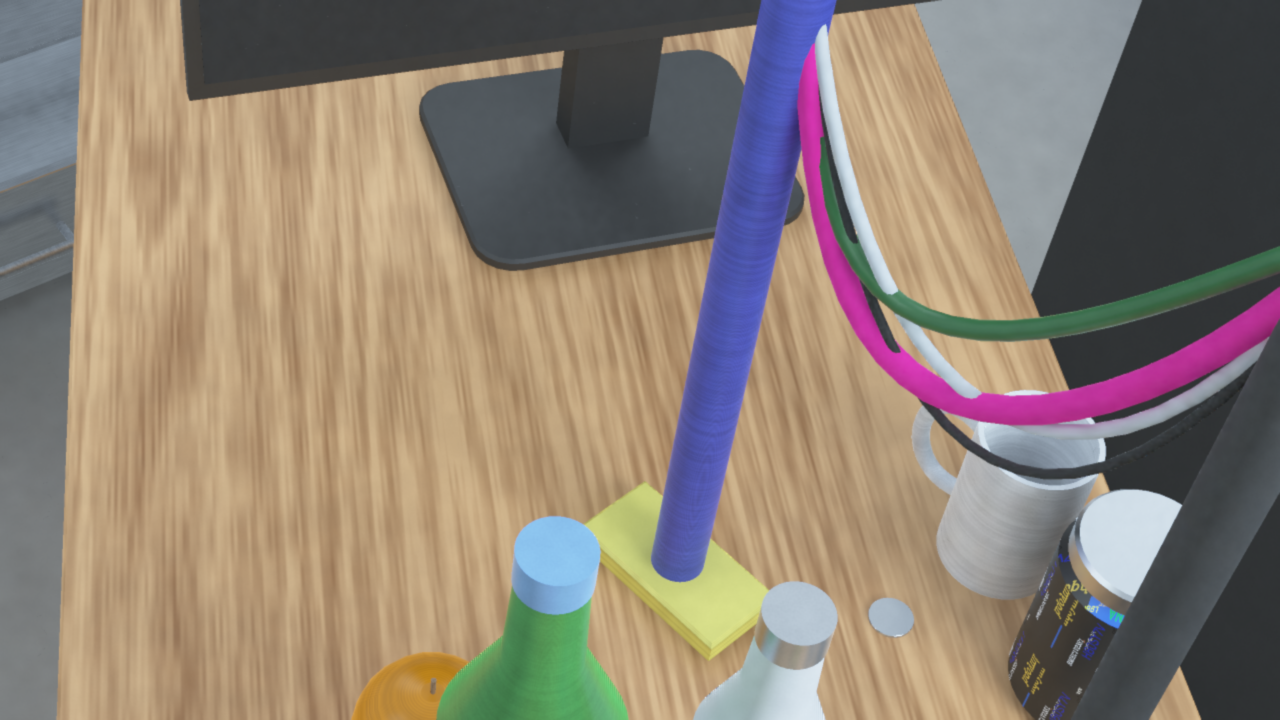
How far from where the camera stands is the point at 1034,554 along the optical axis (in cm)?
103.9

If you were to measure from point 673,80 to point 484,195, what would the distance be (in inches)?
6.86

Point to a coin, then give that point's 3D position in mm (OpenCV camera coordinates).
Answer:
(890,617), at (134, 138, 1049)

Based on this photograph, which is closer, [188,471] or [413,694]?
[413,694]

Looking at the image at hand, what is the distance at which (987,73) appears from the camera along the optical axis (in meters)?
2.493

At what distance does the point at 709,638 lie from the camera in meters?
1.011

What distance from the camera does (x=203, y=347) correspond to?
1.123 meters

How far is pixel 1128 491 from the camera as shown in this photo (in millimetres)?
966

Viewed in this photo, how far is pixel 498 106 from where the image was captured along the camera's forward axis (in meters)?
1.276

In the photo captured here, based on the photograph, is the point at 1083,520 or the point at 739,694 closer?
the point at 739,694

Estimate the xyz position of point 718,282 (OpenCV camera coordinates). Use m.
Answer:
(0.035, -0.034, 0.871)

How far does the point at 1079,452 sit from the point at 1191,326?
79.7cm

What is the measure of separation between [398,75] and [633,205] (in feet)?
0.639

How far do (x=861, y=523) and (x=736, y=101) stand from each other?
13.56 inches

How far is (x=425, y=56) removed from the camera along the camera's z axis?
1147 millimetres

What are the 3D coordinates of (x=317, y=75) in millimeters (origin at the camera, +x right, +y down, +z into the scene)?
(-186, -164, 1130)

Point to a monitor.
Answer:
(524, 131)

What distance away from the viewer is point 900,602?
1056 millimetres

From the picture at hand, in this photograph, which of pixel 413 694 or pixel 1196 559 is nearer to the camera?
pixel 1196 559
